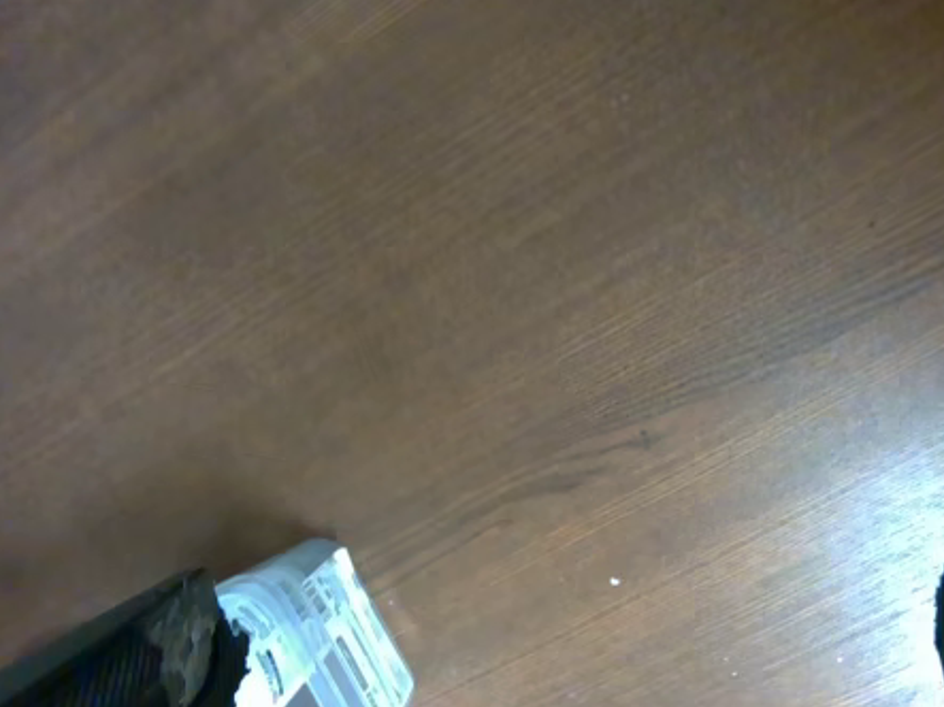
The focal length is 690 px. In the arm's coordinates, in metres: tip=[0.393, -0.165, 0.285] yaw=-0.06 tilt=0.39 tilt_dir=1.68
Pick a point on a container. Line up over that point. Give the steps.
Container: pixel (324, 691)
Going straight down, the gripper lands at: (590, 392)
Error right in the picture ≈ -0.117 m
Error up in the picture ≈ -0.129 m
Picture right, in the arm's axes = (cos(yaw), sin(yaw)) = (cos(-0.06), sin(-0.06)) = (0.998, -0.060)
Picture up, in the arm's axes = (-sin(yaw), cos(yaw)) = (0.060, 0.998)
Move = error right × picture right + error up × picture up = -0.117 × (0.998, -0.060) + (-0.129) × (0.060, 0.998) = (-0.125, -0.122) m
Target = tip + move = (0.393, -0.165) + (-0.125, -0.122) = (0.268, -0.287) m
Distance to move = √((-0.125)² + (-0.122)²) = 0.175 m
Lined up before moving (within 0.02 m)? 0.175 ≥ 0.02, so no
